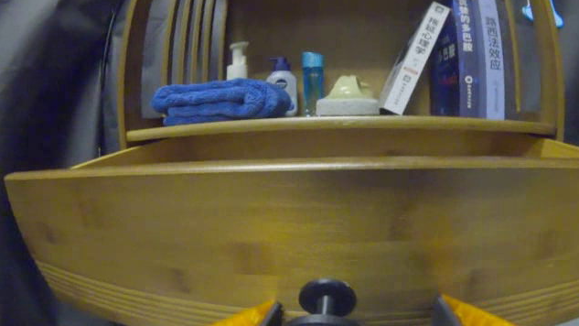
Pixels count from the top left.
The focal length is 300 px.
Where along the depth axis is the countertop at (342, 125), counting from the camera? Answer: 29.4 cm.
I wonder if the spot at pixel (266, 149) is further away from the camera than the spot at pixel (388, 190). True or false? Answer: True.
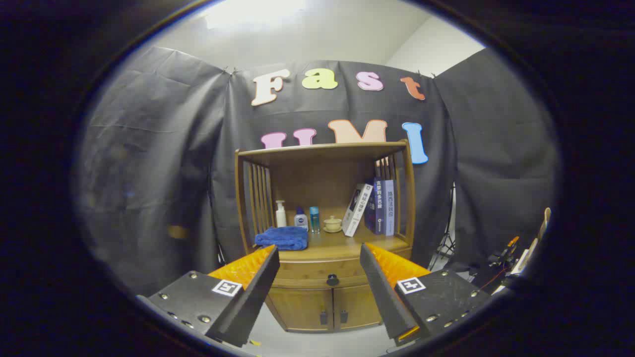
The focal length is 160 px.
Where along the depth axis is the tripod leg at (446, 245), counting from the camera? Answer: 98.0 cm.
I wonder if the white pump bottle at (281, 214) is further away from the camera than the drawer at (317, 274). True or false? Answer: True.
